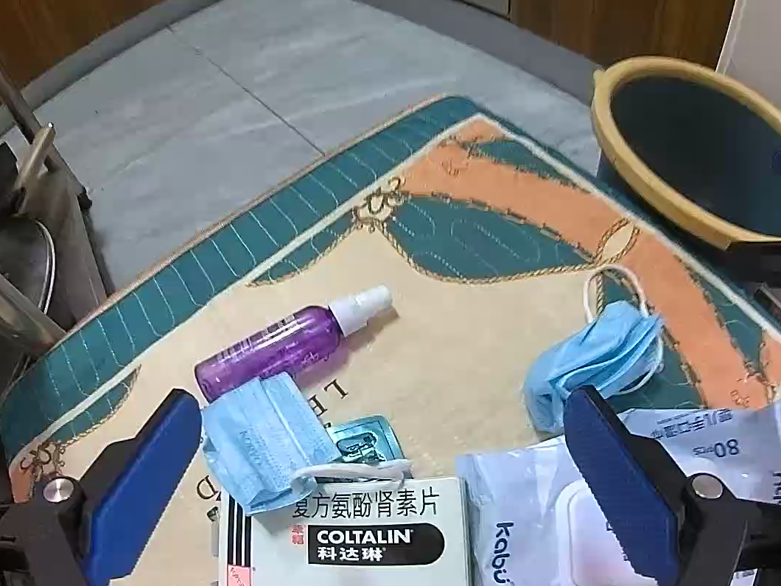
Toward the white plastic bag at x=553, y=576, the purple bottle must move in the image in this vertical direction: down.
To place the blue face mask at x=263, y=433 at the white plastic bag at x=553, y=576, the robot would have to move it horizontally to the right in the image.
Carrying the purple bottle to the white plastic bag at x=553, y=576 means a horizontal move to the right in the frame.
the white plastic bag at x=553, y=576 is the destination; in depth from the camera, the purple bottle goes closer
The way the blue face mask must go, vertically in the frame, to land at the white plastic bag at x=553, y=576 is down.
